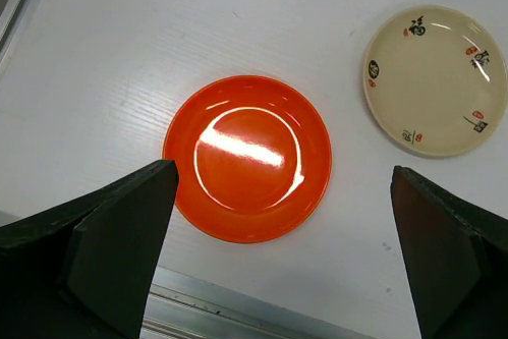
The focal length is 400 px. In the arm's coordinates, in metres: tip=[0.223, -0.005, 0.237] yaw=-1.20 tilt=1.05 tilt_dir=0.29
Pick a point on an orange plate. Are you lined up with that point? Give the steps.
Orange plate: at (248, 145)
Spot straight below the gripper: (256, 185)
Error right in the image ≈ -0.008 m
Error up in the image ≈ 0.037 m
Image right, in the arm's axes = (cos(yaw), sin(yaw)) = (cos(-1.20), sin(-1.20)) = (0.362, -0.932)
Image up, in the arm's axes = (-sin(yaw), cos(yaw)) = (0.932, 0.362)
Move = error right * image right + error up * image up = -0.008 * (0.362, -0.932) + 0.037 * (0.932, 0.362) = (0.032, 0.021) m
Goal = tip + move = (0.223, -0.005) + (0.032, 0.021) = (0.255, 0.016) m
Length of the move = sqrt(0.032^2 + 0.021^2) = 0.038 m
Lined up (within 0.02 m)? 0.038 >= 0.02, so no
